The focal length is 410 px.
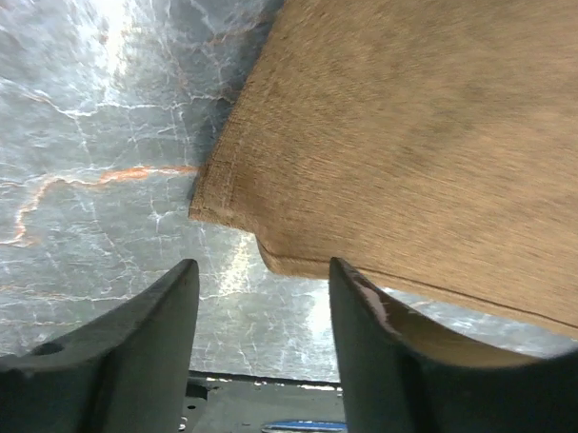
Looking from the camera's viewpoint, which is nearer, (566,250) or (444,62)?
(444,62)

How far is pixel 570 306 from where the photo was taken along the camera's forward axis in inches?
10.80

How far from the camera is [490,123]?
173mm

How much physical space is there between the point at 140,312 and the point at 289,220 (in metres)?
0.107

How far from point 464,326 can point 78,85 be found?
10.48 inches

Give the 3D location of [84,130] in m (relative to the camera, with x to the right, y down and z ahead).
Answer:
(-0.078, -0.032, 0.151)

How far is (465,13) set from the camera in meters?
0.142

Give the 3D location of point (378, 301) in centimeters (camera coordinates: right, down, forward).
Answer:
(2.2, 2.1, 10.1)

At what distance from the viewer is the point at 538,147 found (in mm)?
185

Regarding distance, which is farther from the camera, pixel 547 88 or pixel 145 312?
pixel 547 88

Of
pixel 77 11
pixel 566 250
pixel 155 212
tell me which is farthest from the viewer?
pixel 566 250

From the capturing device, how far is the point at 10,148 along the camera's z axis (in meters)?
0.152

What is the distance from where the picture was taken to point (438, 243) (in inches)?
8.60

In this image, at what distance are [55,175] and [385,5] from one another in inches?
5.50

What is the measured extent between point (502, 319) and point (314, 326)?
12.6 cm

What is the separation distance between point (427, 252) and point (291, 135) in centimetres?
10.7

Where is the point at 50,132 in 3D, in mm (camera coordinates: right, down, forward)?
(-90, -32, 150)

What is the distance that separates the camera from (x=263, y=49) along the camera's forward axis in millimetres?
140

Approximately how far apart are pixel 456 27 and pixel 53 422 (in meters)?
0.158

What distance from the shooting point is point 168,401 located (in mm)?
96

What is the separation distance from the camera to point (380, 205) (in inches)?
7.72

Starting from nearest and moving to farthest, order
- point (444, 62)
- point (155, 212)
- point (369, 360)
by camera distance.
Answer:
point (369, 360)
point (444, 62)
point (155, 212)

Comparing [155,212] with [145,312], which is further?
[155,212]
